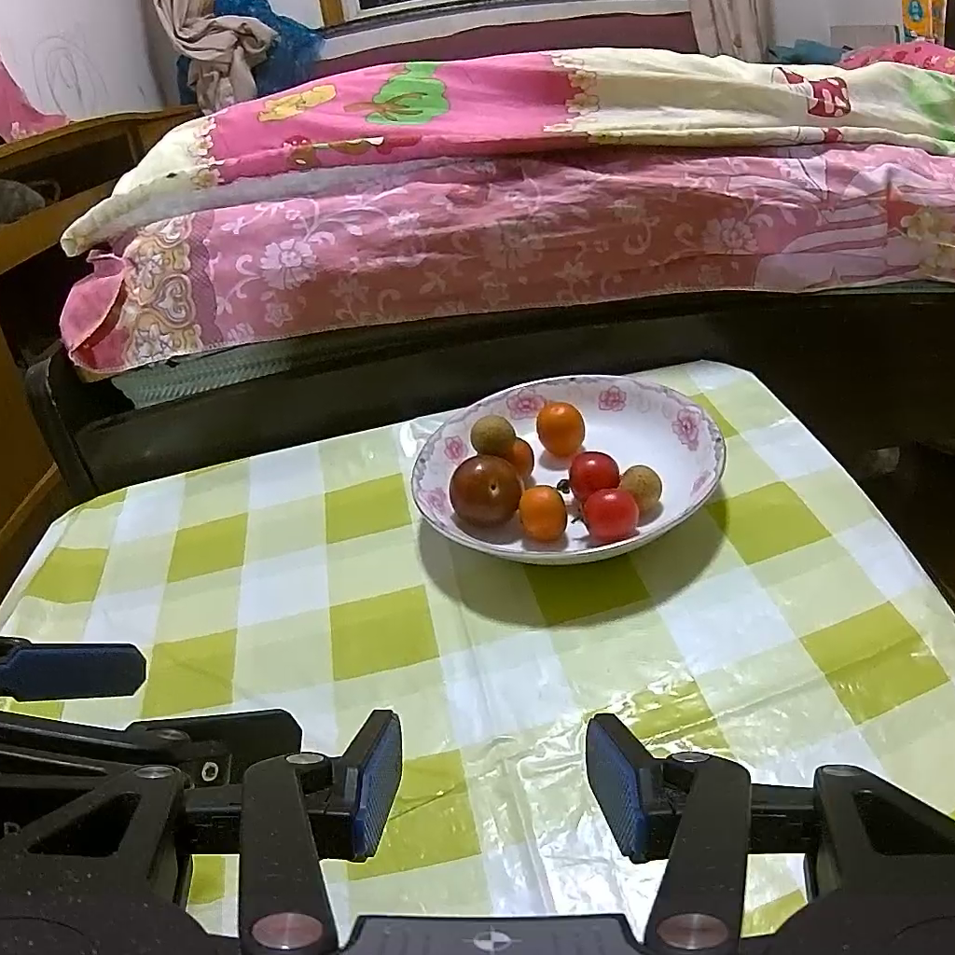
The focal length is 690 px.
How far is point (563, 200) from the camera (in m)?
0.444
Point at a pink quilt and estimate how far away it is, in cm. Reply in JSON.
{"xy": [586, 184], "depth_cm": 44.2}
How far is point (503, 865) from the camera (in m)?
0.251
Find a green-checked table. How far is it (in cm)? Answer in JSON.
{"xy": [772, 650], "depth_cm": 30.4}
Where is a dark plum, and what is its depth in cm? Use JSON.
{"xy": [485, 489], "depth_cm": 37.4}
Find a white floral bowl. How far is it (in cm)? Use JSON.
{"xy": [688, 435], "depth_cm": 40.6}
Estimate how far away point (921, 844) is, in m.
0.067
